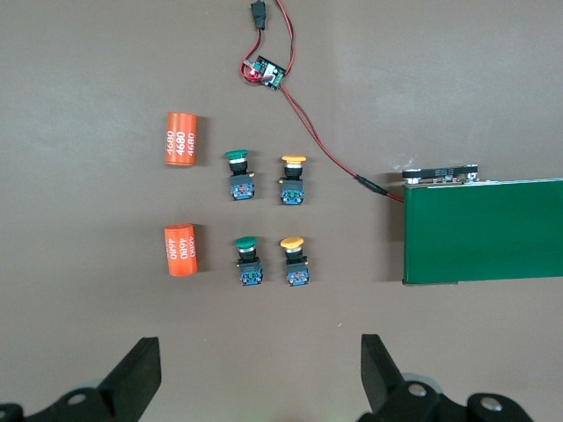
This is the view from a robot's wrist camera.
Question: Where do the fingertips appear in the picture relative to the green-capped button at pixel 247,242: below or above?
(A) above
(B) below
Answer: B

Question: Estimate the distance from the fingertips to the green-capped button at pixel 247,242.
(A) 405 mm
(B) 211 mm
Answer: A

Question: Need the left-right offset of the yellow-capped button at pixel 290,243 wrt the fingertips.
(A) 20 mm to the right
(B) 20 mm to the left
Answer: A

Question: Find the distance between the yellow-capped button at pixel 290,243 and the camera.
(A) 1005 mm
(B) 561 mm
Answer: B

